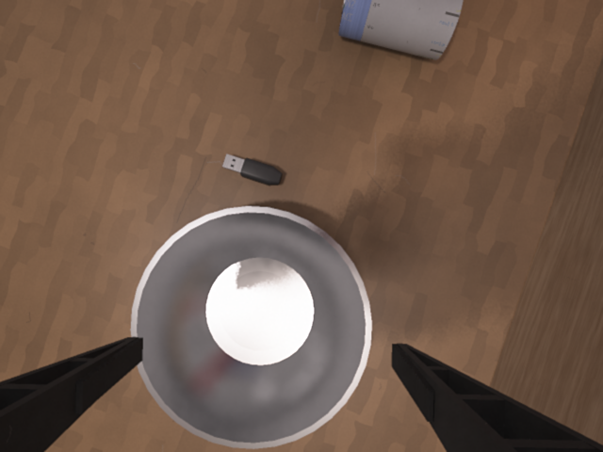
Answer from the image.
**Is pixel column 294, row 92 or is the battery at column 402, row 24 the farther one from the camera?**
pixel column 294, row 92

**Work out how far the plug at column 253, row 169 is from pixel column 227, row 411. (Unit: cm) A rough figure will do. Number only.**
14

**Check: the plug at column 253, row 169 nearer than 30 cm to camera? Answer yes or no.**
yes

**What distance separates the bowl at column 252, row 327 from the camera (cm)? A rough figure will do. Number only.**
20

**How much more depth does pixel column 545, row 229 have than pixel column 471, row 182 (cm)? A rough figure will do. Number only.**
48

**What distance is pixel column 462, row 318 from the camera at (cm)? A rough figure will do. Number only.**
20

